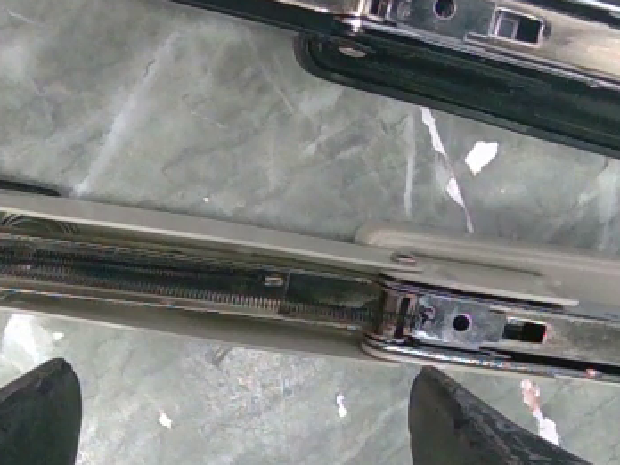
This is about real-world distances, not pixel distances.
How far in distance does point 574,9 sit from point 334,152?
6.1cm

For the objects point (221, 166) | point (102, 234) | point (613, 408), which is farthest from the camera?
point (613, 408)

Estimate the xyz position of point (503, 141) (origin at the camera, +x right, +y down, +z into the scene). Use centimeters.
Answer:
(4.8, -2.2, 19.5)

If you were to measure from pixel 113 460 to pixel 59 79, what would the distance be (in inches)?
3.89

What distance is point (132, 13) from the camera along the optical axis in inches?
6.83

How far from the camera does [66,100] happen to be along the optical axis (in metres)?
0.176

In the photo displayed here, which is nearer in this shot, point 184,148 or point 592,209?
point 184,148

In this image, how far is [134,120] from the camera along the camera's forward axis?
17.9cm

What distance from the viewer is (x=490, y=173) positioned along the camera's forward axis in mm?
196

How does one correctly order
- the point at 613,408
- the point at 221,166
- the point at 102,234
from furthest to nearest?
the point at 613,408 → the point at 221,166 → the point at 102,234

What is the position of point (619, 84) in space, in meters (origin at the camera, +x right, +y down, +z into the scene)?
(0.063, -0.030, 0.163)

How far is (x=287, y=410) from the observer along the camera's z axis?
204 mm

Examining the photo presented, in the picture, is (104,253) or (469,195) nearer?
(104,253)

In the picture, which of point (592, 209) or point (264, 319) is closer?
point (264, 319)

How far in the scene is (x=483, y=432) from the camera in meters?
0.103

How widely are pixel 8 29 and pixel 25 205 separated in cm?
4.1

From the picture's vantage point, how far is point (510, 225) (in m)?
0.200

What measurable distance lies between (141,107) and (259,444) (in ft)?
0.307

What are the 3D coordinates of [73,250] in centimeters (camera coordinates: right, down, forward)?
(-5.1, 0.4, 16.4)

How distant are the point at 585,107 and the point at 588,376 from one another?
6.3cm

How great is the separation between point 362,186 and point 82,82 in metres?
0.070

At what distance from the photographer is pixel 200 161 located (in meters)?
0.184

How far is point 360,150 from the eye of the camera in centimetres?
18.9
